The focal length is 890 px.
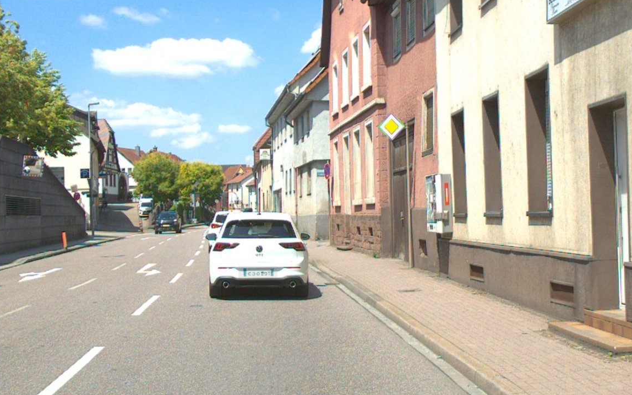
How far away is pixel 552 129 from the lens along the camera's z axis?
1066cm

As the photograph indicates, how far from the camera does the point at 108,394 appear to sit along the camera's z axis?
7.47 metres

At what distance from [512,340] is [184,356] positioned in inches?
137

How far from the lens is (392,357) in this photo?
30.6ft

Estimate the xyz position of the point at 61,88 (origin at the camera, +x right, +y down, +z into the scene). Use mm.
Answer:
(-15563, -6323, 54770)

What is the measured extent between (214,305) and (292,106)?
34.5m

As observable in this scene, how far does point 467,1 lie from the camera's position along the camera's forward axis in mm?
14627

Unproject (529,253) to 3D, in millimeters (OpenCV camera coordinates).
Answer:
(2771, 691, 11514)

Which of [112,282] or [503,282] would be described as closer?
[503,282]

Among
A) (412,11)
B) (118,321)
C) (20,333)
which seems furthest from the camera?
(412,11)

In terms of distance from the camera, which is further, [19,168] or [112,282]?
[19,168]

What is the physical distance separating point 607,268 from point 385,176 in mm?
15099

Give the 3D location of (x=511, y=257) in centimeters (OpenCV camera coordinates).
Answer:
(271, 80, 1228)

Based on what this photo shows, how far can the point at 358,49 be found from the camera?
89.7ft

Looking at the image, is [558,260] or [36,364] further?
[558,260]

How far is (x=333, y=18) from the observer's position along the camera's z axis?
105ft

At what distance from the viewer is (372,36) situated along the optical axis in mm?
24934

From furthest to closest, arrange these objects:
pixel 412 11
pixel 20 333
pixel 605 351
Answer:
pixel 412 11
pixel 20 333
pixel 605 351

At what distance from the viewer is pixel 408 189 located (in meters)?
19.7

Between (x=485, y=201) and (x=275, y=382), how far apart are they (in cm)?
667

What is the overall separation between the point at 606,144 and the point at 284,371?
407 cm

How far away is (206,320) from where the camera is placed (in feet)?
40.8

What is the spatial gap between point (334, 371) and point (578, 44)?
14.2 feet
